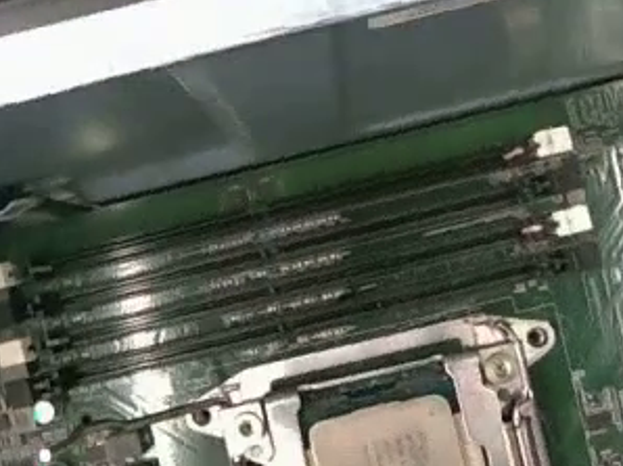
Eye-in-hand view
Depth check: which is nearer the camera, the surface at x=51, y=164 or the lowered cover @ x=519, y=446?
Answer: The surface at x=51, y=164
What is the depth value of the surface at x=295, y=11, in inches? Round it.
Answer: 3 in
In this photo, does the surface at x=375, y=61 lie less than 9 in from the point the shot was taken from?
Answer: Yes
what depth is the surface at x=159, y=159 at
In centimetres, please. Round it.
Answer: 19 cm
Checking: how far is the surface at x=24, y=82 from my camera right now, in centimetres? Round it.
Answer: 8 cm
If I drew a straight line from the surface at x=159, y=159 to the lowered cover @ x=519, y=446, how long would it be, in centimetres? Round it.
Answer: 12 cm
